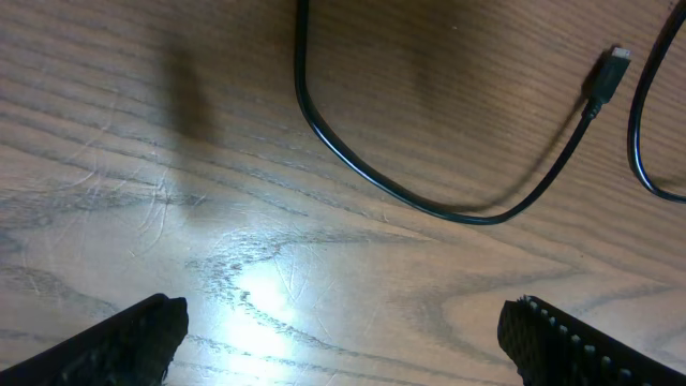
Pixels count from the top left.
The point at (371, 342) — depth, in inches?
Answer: 7.5 inches.
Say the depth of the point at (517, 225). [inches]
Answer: 7.4 inches.
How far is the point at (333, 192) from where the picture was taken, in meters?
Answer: 0.160 meters.
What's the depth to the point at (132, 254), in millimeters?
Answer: 148 millimeters.
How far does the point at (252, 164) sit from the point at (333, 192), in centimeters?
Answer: 3.8 centimeters.
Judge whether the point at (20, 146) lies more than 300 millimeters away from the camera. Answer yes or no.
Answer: No.
